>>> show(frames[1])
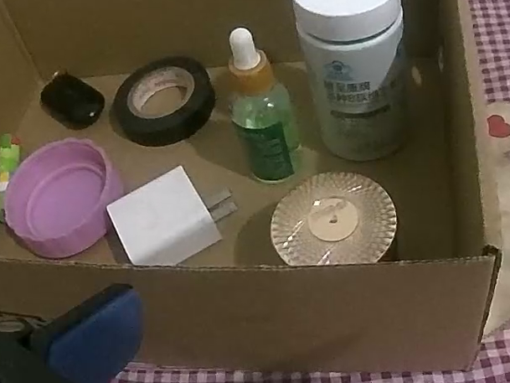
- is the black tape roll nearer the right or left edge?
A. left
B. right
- A
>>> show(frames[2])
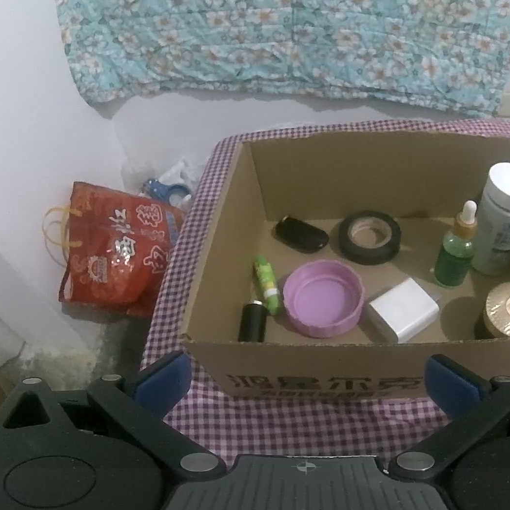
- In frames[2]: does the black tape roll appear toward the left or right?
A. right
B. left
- A
